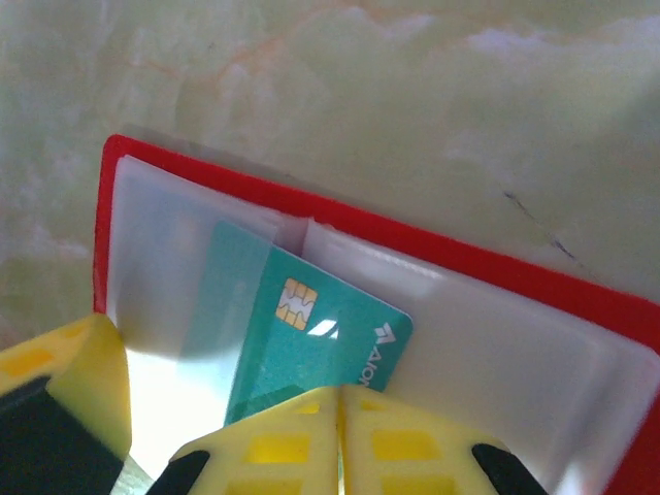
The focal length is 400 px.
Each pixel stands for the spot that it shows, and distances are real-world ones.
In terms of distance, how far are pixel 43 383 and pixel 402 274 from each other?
84mm

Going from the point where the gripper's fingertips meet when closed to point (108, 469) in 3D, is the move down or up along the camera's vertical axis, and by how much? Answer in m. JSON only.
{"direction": "down", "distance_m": 0.021}

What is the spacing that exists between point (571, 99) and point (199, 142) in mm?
93

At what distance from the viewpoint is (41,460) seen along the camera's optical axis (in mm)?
88

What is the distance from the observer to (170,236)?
111mm

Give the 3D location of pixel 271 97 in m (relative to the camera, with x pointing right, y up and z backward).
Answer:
(-0.016, 0.039, -0.104)

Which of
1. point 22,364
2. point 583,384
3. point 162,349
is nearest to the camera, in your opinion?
point 583,384

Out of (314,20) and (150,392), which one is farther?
(150,392)

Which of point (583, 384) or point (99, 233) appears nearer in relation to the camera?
point (583, 384)

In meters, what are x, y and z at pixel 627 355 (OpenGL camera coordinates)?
(0.052, -0.019, -0.070)

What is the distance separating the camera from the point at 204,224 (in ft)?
0.344

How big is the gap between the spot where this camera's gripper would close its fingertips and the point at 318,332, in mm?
18

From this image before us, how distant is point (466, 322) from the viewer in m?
0.082

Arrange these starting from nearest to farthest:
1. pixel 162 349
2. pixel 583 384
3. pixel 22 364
pixel 583 384, pixel 22 364, pixel 162 349

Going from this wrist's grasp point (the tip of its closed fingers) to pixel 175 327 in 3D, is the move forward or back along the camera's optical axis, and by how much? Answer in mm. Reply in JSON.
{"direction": "forward", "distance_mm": 22}

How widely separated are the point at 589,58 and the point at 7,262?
8.38 inches

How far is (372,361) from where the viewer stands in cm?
9.1

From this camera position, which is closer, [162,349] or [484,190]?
[484,190]

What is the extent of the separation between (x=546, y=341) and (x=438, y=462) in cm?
3.2

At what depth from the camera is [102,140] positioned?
134mm

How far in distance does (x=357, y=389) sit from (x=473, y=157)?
0.181 feet

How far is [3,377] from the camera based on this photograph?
0.091 m

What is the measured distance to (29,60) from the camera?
5.83 inches

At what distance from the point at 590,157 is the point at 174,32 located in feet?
0.370

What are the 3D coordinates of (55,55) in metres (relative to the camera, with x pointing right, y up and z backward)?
(-0.099, 0.069, -0.141)

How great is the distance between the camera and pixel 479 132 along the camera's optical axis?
3.26 inches

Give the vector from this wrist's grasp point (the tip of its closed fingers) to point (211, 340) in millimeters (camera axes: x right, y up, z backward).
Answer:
(-35, 11, -16)
